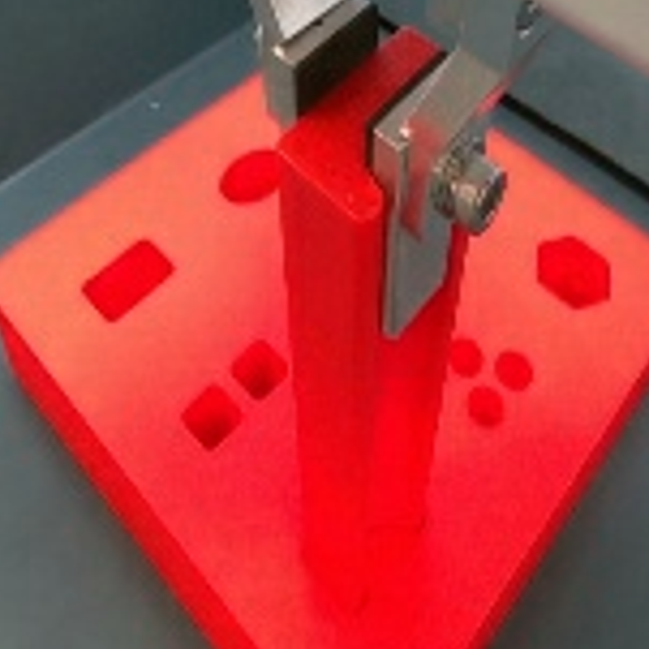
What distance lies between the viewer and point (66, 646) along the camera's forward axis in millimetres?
253

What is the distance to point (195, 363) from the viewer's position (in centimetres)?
26.5

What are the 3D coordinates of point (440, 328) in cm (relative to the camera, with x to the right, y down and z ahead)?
(2.9, 0.1, 16.9)

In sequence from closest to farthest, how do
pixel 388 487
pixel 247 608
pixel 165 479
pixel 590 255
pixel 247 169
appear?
pixel 388 487, pixel 247 608, pixel 165 479, pixel 590 255, pixel 247 169

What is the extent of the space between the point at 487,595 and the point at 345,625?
4.8 cm

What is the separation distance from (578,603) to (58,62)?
0.360 metres

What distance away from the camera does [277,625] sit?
0.685 ft

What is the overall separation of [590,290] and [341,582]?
177 mm

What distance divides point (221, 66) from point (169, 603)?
0.301m

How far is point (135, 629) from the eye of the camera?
0.845 ft

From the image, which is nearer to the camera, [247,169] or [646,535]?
[646,535]

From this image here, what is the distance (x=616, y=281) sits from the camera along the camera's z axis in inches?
11.68

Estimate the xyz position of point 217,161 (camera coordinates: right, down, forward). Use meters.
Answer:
(-0.052, -0.059, 0.333)

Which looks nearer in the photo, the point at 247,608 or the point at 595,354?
the point at 247,608

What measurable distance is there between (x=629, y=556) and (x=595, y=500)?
0.023m

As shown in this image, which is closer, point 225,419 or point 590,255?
point 225,419

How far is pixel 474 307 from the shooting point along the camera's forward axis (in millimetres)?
286

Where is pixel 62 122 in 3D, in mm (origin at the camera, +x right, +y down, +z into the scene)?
(-161, -93, 420)

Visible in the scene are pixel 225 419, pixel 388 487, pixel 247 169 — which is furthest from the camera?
pixel 247 169

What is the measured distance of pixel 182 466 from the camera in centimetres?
23.9

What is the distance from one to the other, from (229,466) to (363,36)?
13.7cm

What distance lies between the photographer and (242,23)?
0.500 metres

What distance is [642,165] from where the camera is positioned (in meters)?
0.409
